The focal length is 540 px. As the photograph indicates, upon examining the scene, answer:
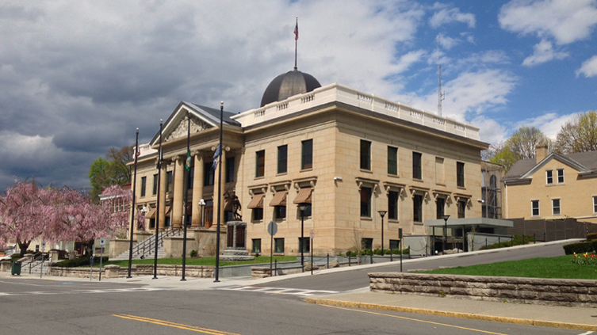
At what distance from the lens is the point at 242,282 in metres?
28.0

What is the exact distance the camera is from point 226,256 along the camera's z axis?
128ft

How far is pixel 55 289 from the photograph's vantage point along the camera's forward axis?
2488 centimetres

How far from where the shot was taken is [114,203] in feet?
193

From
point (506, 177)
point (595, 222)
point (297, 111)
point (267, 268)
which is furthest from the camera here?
point (506, 177)

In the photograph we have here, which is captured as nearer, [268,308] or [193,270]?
[268,308]

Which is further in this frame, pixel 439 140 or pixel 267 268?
pixel 439 140

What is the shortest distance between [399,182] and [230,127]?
1546 cm

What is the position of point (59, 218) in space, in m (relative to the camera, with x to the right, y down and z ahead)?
(-20.26, 4.38, 46.25)

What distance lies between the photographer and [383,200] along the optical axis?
1730 inches

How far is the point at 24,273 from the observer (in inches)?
1902

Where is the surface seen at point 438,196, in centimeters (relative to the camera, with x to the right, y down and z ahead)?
(1258, 256, 4884)

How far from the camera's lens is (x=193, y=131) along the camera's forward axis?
51.6 meters

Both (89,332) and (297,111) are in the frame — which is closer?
(89,332)

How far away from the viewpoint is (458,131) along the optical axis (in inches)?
2035

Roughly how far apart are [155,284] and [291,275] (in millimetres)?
7177

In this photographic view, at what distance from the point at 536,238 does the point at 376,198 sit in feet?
52.7

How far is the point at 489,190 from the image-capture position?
65438 mm

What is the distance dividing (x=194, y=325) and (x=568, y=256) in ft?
63.4

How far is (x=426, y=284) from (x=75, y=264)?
33.3 m

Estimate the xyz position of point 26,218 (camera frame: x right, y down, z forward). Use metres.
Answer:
(-24.56, 4.58, 49.19)

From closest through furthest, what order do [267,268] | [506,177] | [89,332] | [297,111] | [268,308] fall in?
[89,332] < [268,308] < [267,268] < [297,111] < [506,177]

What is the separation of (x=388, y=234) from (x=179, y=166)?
22861 mm
